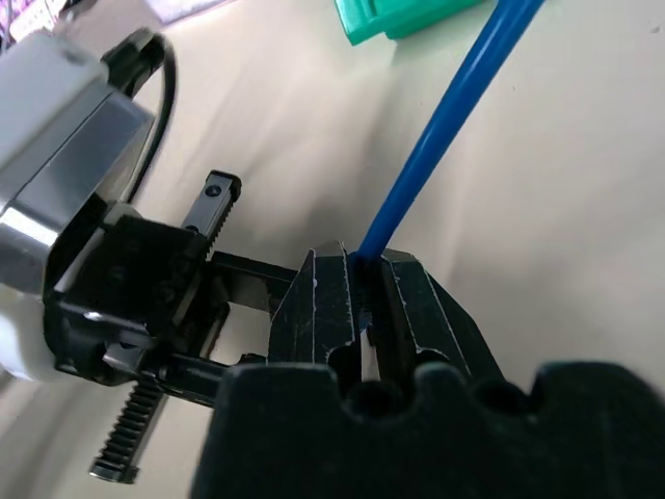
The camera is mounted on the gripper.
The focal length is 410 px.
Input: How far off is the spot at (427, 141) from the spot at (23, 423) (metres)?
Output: 0.279 metres
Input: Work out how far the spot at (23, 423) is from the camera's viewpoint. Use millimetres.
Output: 235 millimetres
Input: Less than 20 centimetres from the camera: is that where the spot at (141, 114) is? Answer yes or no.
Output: yes
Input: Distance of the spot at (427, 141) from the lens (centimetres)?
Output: 7.6 centimetres
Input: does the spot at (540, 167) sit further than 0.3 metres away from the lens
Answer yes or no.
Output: no
